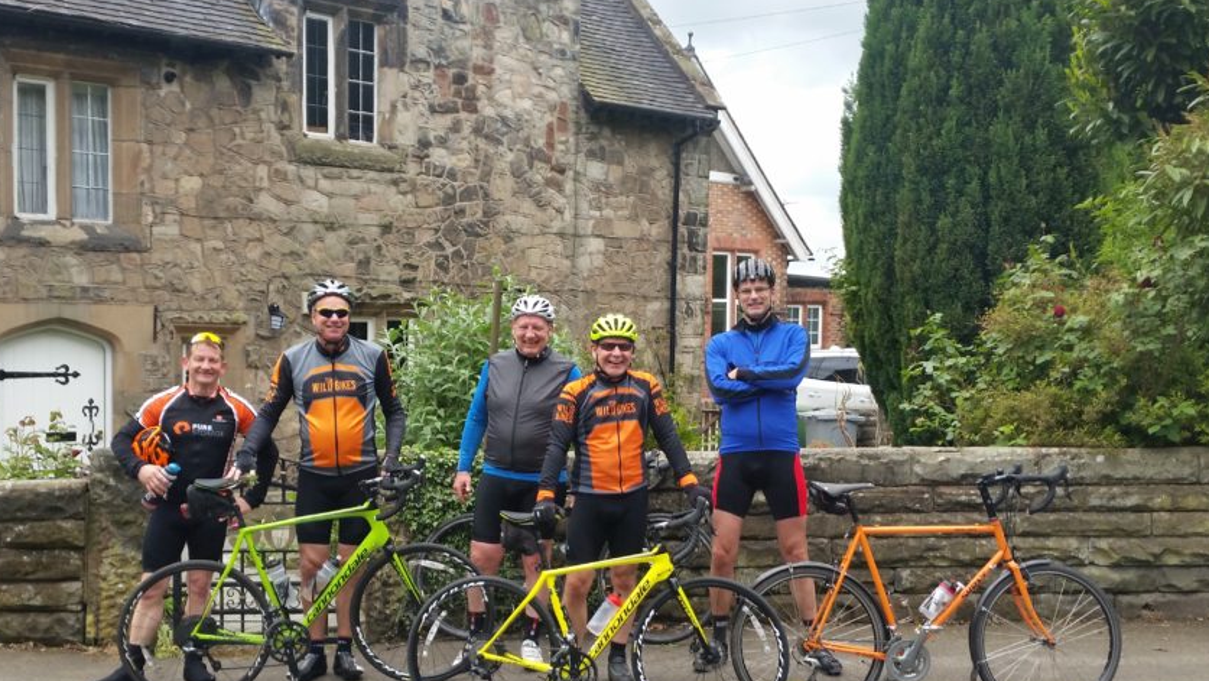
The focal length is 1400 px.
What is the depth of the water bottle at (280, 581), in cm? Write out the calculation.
Opposite edges: (272, 559), (291, 608)
Actual size ~ 26.6 cm
Size in the image = sqrt((291 - 272)**2 + (608 - 559)**2) = 53 px
Distance from the camera = focal length * actual size / size in the image = 1400 * 26.6 / 53 = 702.6 cm
